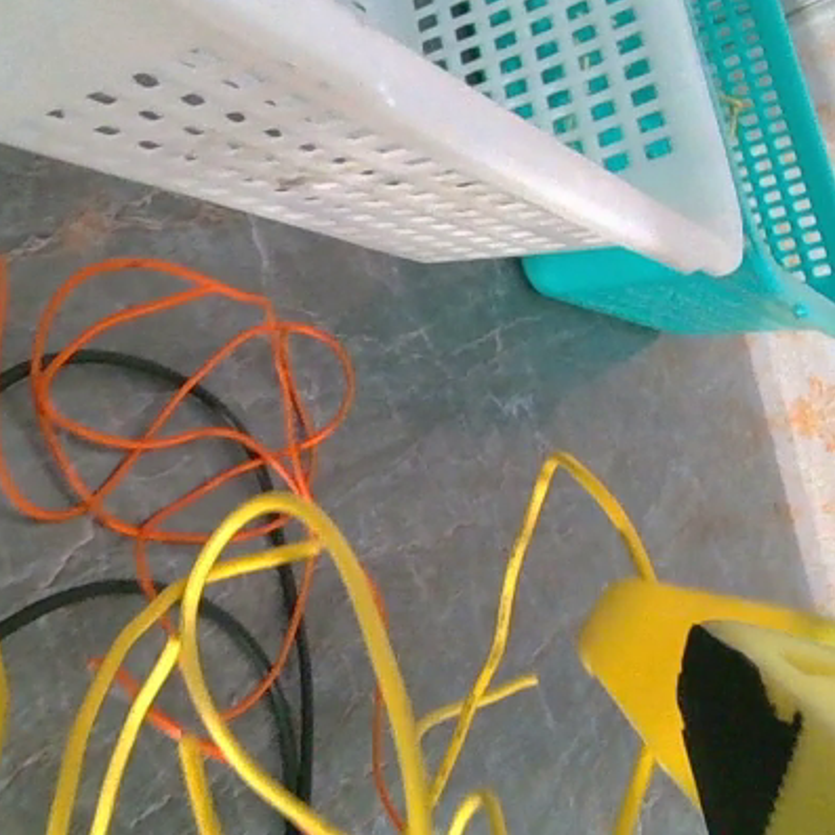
What's the spacing between the jaw tips and the white basket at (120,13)?
1. 9.4 centimeters
2. 5.1 centimeters
1. 9.4 centimeters
